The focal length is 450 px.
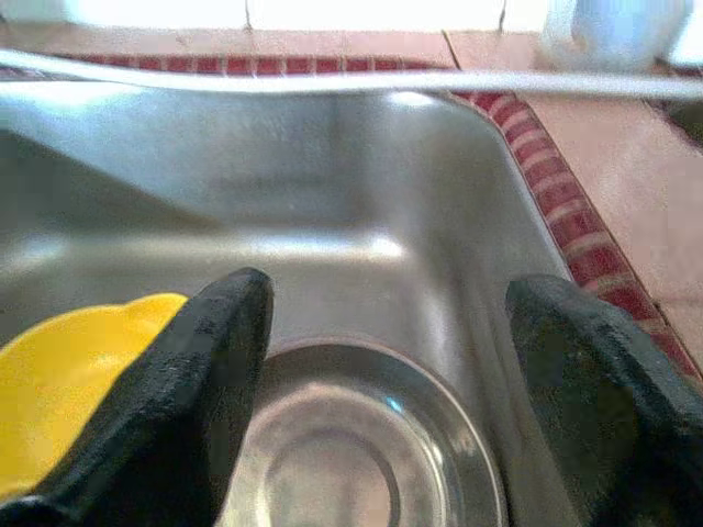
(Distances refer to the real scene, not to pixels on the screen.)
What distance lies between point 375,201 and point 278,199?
0.072 m

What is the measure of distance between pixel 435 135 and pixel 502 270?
0.099 meters

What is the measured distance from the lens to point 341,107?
0.279 m

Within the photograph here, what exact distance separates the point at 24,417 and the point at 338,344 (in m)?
0.172

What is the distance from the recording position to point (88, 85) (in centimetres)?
27.7

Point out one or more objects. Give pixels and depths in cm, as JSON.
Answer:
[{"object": "bowl", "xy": [353, 450], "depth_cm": 24.7}, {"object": "cup", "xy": [65, 374], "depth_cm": 25.6}]

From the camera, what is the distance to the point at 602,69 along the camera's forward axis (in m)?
0.248

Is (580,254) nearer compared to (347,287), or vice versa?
(580,254)

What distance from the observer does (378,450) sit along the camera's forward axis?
24.8cm

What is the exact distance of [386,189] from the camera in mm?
313

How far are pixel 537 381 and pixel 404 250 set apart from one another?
0.247 metres

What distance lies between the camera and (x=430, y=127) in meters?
0.269

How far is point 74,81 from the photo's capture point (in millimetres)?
276

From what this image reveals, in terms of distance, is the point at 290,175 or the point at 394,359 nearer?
the point at 394,359

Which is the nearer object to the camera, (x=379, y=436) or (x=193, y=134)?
(x=379, y=436)

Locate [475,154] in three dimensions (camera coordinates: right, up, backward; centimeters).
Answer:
(6.9, 5.7, -24.9)

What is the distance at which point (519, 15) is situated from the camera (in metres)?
0.327

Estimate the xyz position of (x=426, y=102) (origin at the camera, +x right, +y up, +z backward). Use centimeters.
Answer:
(4.4, 9.1, -26.4)
